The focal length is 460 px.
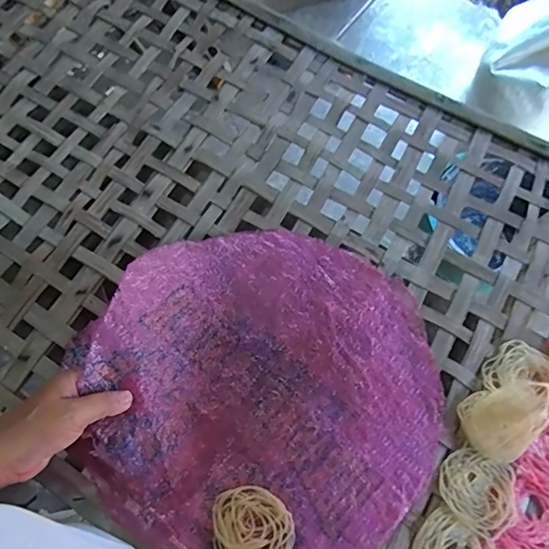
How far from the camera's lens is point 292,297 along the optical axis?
49.5 centimetres

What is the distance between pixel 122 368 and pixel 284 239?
0.765 ft

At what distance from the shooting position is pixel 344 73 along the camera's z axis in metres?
0.652

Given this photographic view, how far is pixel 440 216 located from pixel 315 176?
150 millimetres

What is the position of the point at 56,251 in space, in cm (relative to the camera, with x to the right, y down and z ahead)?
(-23.9, -2.4, 49.4)

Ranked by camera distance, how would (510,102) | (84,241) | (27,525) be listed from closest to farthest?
1. (27,525)
2. (84,241)
3. (510,102)

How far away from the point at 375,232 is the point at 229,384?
9.51 inches

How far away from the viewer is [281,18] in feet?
2.228

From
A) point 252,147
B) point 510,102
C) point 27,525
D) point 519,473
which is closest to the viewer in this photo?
point 27,525

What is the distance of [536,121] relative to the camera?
1.441 metres

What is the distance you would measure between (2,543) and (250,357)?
0.867 ft

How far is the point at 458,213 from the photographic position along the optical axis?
568mm

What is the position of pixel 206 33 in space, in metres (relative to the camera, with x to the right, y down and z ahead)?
(-0.094, -0.316, 0.661)

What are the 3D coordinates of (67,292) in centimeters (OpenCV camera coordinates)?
(-22.1, 1.9, 47.6)

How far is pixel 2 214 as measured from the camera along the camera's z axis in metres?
0.504

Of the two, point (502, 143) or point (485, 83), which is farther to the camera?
point (485, 83)

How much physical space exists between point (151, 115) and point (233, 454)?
41.7 cm

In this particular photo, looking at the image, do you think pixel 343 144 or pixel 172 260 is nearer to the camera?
pixel 172 260

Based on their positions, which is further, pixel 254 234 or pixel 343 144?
pixel 343 144

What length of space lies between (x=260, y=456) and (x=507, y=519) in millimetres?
230

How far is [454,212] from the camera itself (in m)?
0.569

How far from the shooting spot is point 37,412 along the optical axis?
0.328 meters

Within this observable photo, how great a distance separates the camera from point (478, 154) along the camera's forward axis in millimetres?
612
